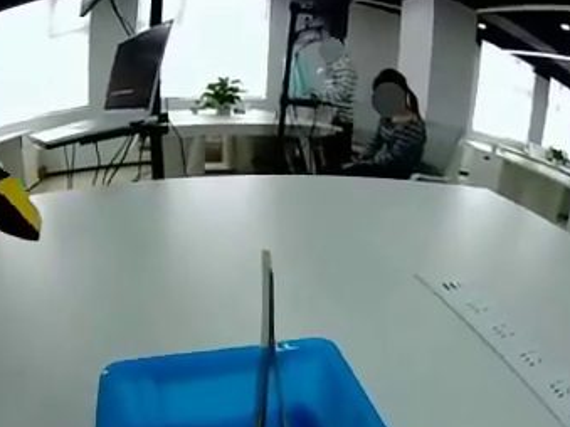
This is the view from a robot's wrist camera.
| the container located at x=140, y=421 depth | 0.15 m |
| greater camera distance (point x=500, y=189, point x=74, y=167) | point x=74, y=167 |
| point x=315, y=190 vs point x=95, y=251 closest | point x=95, y=251 |
